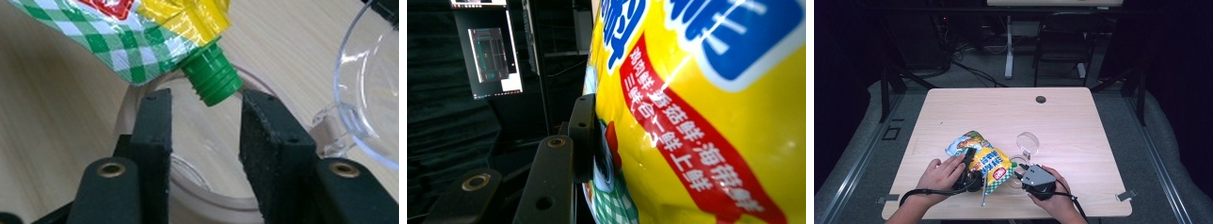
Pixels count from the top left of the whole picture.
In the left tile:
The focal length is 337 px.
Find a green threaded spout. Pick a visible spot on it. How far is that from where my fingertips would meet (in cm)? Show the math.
Where the fingertips would meet: pixel (203, 121), depth: about 11.2 cm
Green threaded spout: pixel (209, 76), depth: about 11.0 cm
Forward = object depth - fingertip depth = 11.0 - 11.2 = -0.2 cm
Right of the fingertips: about 0.2 cm
Down from the fingertips: about -1.5 cm
Straight-line distance = sqrt(forward^2 + right^2 + down^2) = sqrt((-0.2)^2 + 0.2^2 + (-1.5)^2) = 1.5 cm
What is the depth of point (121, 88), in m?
0.248
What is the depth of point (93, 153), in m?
0.208
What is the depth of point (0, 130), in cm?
19.8
